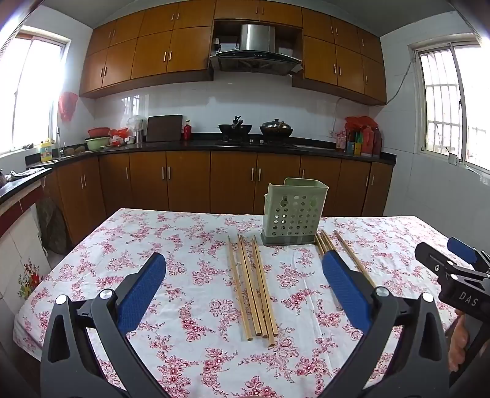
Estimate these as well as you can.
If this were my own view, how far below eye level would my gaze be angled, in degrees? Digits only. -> 20
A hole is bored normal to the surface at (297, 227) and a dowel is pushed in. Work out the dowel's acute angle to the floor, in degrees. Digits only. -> 1
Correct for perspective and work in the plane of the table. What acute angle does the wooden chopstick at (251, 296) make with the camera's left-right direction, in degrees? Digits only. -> 82
